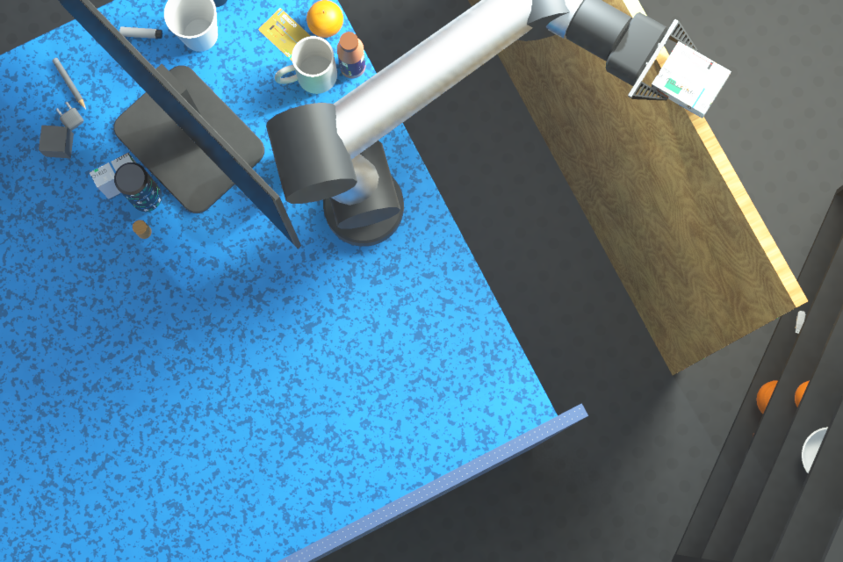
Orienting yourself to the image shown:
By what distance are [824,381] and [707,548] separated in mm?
436

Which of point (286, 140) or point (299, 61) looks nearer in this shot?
point (286, 140)

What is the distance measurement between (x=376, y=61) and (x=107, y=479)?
1.298 metres

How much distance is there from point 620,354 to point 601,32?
1.171 meters

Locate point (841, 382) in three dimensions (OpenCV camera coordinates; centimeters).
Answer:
(75.2, 18.2, 250.9)

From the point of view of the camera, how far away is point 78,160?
2.351m

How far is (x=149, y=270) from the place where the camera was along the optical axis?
232.1 cm

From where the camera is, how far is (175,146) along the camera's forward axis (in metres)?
2.345

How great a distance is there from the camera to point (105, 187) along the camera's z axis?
2.278 meters

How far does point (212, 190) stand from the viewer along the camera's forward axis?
233.3 centimetres

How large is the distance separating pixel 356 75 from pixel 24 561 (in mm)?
961

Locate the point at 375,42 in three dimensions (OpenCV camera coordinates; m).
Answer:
(-0.105, -0.543, 3.194)

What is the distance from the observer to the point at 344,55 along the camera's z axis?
2275mm

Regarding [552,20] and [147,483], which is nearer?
[552,20]

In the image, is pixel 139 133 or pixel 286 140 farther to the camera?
pixel 139 133

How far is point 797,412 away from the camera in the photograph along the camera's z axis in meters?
2.501

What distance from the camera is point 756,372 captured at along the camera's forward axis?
3.059 meters
